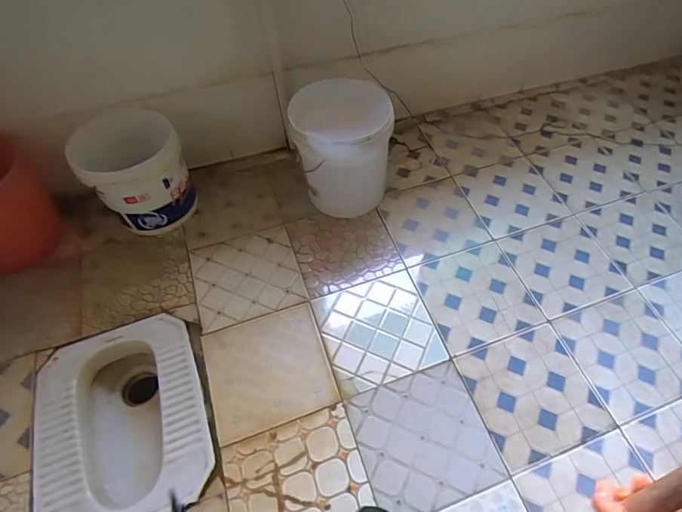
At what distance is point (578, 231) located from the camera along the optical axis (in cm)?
128.8

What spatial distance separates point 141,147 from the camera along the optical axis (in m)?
1.29

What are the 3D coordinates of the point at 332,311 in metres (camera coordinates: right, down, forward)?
(-0.020, 0.153, 1.203)

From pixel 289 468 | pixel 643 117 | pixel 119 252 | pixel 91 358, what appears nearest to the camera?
pixel 289 468

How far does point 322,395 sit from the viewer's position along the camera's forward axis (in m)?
1.07

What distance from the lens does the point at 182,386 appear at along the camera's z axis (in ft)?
3.64

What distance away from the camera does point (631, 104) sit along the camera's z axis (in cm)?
160.7

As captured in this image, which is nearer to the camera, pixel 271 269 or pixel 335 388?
pixel 335 388

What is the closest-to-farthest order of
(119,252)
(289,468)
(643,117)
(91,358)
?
(289,468) < (91,358) < (119,252) < (643,117)

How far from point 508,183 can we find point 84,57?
4.132 feet

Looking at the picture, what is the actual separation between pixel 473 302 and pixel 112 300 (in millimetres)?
997

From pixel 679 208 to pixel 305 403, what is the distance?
4.333 ft

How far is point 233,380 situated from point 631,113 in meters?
1.70

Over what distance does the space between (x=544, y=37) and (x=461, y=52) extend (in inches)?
14.03

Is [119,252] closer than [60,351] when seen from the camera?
No

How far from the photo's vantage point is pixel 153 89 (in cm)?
134.0

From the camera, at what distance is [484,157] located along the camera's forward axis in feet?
4.83

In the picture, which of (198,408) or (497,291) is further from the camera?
(497,291)

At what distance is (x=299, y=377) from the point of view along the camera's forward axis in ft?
3.61

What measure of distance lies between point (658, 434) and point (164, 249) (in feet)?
4.54

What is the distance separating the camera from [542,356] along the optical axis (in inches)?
42.93

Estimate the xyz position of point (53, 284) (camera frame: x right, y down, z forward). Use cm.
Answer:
(-79.6, 7.9, 129.8)

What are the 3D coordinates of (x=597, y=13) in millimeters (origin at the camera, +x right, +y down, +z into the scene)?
(922, -873, 1476)
